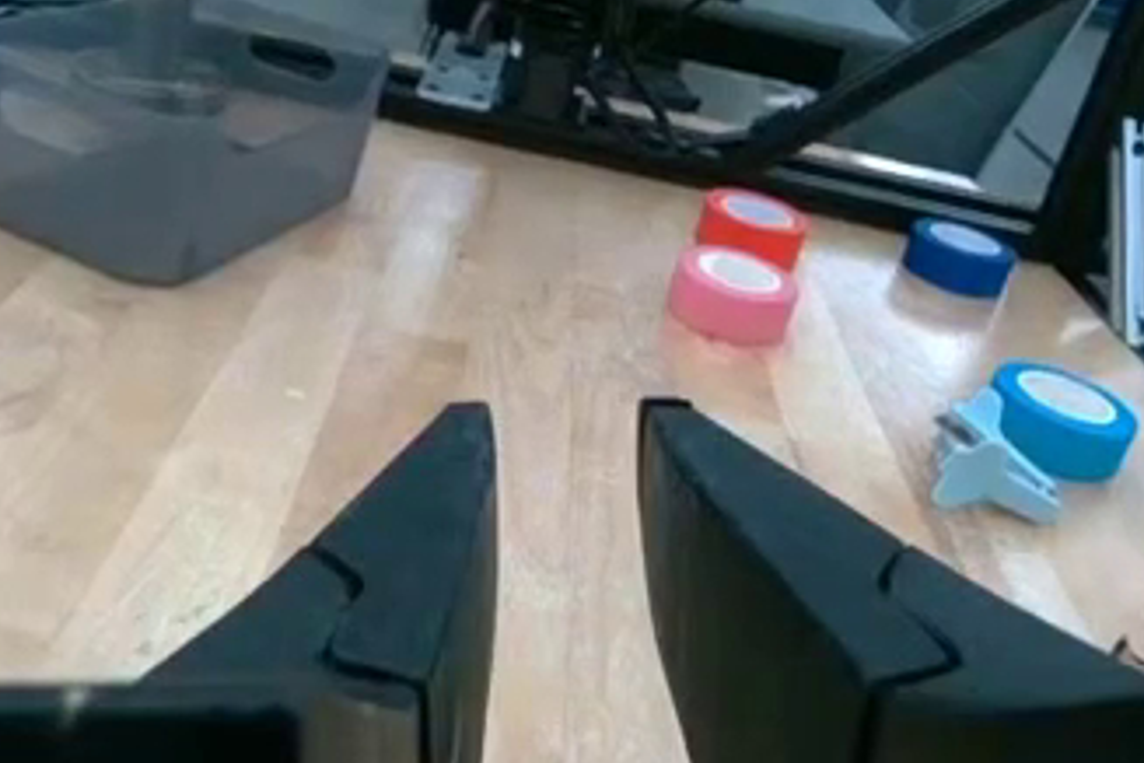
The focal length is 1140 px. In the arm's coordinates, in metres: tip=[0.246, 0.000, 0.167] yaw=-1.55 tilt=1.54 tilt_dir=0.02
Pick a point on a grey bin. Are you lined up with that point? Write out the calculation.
Grey bin: at (148, 113)
Spot straight below the gripper: below the picture
Gap right in the picture ≈ -0.121 m
Gap up in the picture ≈ 0.342 m
Picture right, in the arm's axes = (cos(yaw), sin(yaw)) = (cos(-1.55), sin(-1.55)) = (0.021, -1.000)
Picture up, in the arm's axes = (-sin(yaw), cos(yaw)) = (1.000, 0.021)
Move = gap right × picture right + gap up × picture up = -0.121 × (0.021, -1.000) + 0.342 × (1.000, 0.021) = (0.339, 0.128) m
Goal = tip + move = (0.246, 0.000) + (0.339, 0.128) = (0.585, 0.128) m
Length of the move = √(0.339² + 0.128²) = 0.362 m
Lined up (within 0.02 m)? 0.362 ≥ 0.02, so no
